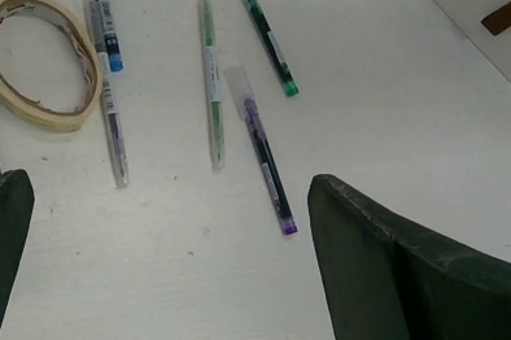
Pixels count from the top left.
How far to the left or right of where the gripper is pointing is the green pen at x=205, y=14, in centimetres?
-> 2.0 centimetres to the right
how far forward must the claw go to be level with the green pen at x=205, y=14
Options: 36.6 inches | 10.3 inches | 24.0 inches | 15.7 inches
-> 10.3 inches
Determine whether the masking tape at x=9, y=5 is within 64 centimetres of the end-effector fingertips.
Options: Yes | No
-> Yes
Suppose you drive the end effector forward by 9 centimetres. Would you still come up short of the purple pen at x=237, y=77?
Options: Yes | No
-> Yes
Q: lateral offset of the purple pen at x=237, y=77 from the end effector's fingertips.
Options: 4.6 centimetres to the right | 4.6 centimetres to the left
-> 4.6 centimetres to the right
